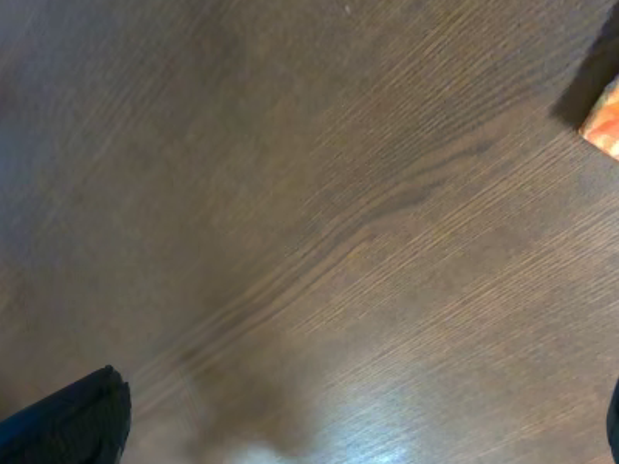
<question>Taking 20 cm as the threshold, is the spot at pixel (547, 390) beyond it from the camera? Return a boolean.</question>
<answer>true</answer>
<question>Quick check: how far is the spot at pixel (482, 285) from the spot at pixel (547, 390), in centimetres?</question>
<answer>8.9 cm</answer>
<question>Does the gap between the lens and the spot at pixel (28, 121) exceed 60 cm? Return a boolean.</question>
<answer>false</answer>
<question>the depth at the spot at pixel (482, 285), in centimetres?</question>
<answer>31.9 cm</answer>
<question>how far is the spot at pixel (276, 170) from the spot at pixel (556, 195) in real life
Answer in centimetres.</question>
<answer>18.0 cm</answer>
